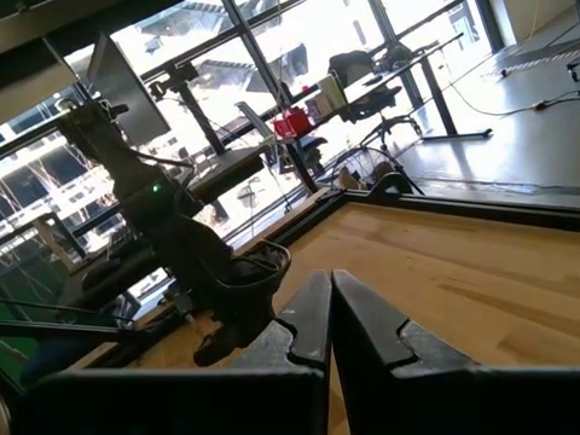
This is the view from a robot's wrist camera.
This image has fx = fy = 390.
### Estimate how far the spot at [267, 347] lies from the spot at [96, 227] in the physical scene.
Approximately 343cm.

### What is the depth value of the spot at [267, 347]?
Approximately 6cm.

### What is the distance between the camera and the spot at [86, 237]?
Approximately 310cm.

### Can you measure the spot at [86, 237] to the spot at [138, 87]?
Approximately 226cm.

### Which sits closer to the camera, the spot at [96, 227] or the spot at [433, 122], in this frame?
The spot at [96, 227].

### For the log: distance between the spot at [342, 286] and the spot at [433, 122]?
Approximately 401cm.

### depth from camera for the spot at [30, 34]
Approximately 257cm.

